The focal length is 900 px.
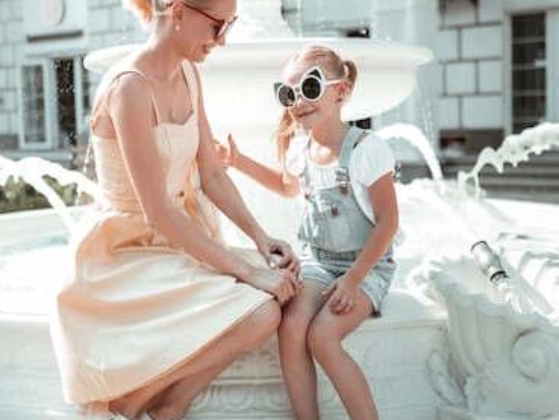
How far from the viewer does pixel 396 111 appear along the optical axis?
12.9 metres

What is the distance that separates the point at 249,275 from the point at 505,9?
1287 cm

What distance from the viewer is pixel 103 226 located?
2599 mm

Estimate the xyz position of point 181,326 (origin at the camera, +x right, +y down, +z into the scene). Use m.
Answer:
(-0.27, 0.32, 2.48)

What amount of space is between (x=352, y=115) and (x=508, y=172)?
8926 mm

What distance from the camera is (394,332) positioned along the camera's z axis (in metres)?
2.81

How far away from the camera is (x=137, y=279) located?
8.37 feet

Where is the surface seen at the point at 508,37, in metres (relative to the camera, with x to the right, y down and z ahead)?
(3.73, -2.81, 14.64)

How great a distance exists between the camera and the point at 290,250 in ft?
8.73

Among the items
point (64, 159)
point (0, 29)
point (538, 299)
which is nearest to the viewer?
point (538, 299)

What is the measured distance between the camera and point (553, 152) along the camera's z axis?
13.8 meters

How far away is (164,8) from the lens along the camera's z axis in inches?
101

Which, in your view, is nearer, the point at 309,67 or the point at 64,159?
the point at 309,67

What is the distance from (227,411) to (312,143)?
2.91ft

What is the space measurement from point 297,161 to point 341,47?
102 centimetres

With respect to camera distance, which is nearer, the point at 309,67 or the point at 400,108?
the point at 309,67

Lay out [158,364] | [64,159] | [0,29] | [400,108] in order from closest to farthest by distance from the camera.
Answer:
[158,364] < [400,108] < [64,159] < [0,29]

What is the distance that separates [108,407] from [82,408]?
16 centimetres

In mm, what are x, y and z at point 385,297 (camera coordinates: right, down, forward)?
(337, 279, 2865)

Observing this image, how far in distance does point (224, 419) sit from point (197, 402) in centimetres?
10

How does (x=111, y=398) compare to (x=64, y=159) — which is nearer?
(x=111, y=398)

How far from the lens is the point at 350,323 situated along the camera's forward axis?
262 cm

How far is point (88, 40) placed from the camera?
769 inches
